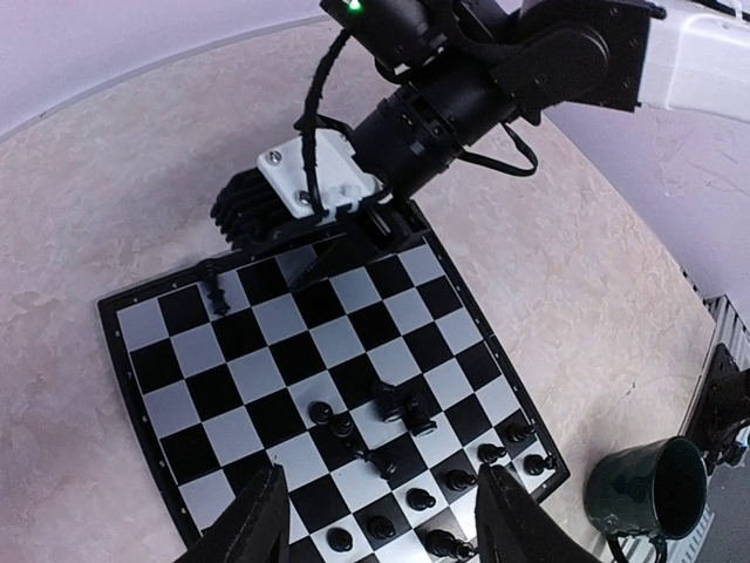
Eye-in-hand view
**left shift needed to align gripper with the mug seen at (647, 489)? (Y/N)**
N

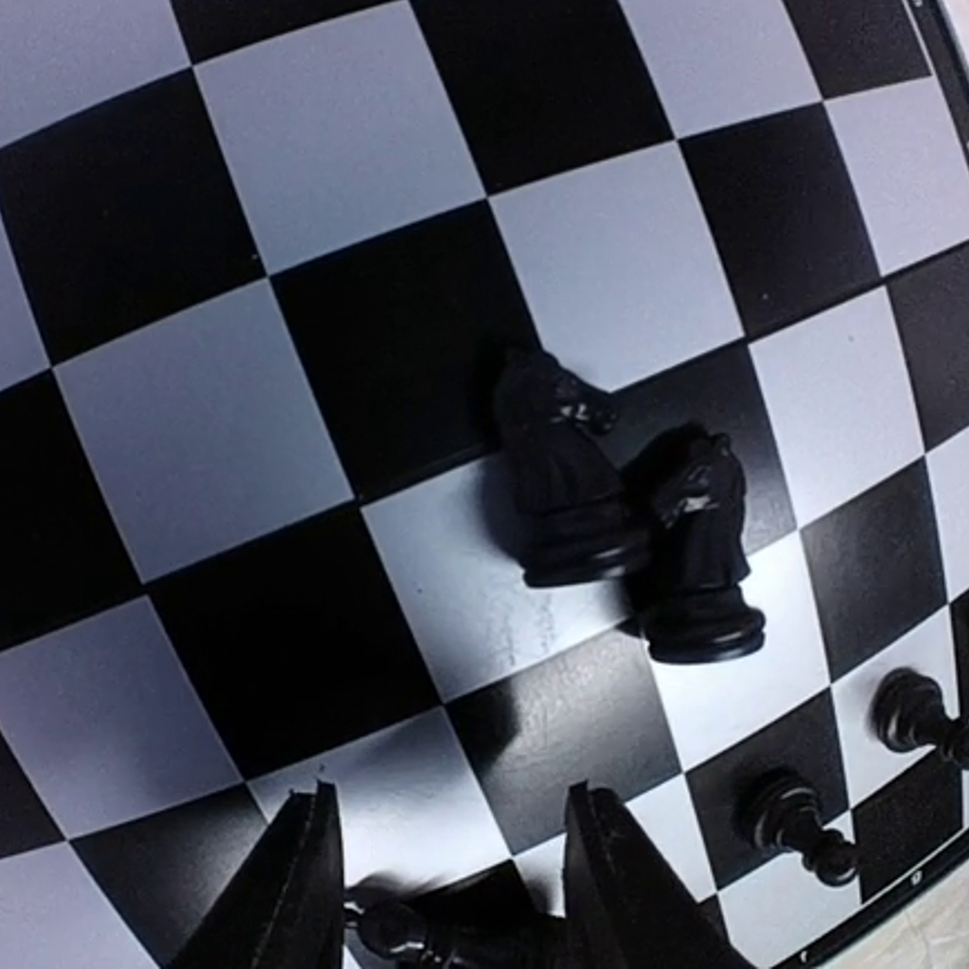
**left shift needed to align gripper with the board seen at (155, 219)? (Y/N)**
Y

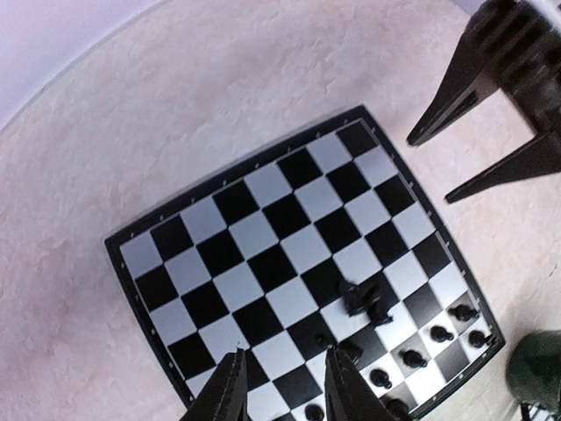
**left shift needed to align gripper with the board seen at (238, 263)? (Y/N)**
Y

